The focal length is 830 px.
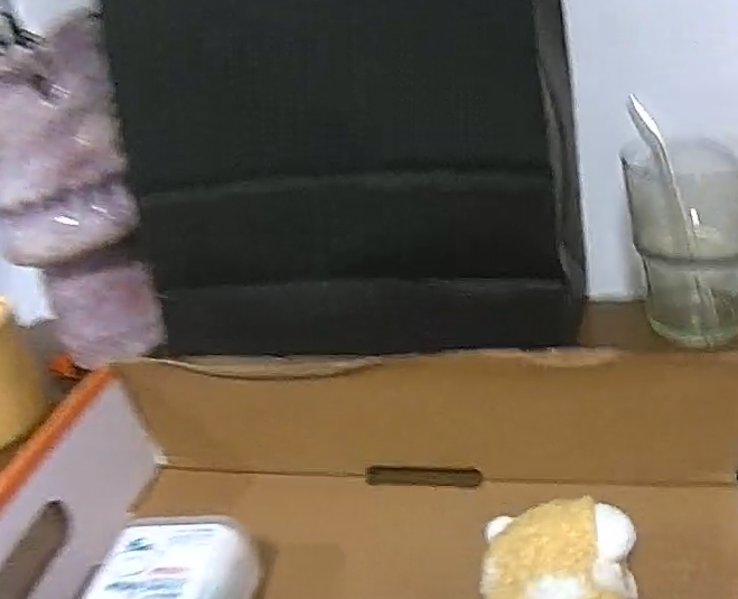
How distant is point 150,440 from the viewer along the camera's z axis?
456mm

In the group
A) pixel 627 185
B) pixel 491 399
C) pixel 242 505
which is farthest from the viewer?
pixel 627 185

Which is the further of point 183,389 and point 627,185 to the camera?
point 627,185

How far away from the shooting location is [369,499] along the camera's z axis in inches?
15.95

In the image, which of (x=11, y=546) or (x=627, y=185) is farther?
(x=627, y=185)

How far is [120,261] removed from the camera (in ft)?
1.872

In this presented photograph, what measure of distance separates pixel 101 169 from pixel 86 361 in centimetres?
15.0

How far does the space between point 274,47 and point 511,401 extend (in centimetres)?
22.7

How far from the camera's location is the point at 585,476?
0.380 meters

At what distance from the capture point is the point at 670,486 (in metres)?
0.367

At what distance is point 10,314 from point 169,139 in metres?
0.174

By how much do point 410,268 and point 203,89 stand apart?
0.158 m

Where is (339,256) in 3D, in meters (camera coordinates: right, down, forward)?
(-0.017, -0.025, 0.480)

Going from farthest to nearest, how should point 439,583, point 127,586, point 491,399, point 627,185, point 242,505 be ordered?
point 627,185 → point 242,505 → point 491,399 → point 439,583 → point 127,586

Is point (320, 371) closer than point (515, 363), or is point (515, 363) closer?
point (515, 363)

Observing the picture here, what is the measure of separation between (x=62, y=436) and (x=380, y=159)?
8.54 inches

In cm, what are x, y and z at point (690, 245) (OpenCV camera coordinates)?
(18.1, -3.5, 45.1)

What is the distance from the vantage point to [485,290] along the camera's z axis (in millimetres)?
456

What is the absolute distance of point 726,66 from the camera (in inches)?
18.37

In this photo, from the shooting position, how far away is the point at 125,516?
42.8cm

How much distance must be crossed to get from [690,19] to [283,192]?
0.860 feet

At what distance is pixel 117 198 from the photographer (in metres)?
0.540

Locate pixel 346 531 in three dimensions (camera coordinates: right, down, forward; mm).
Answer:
(-12, 110, 388)
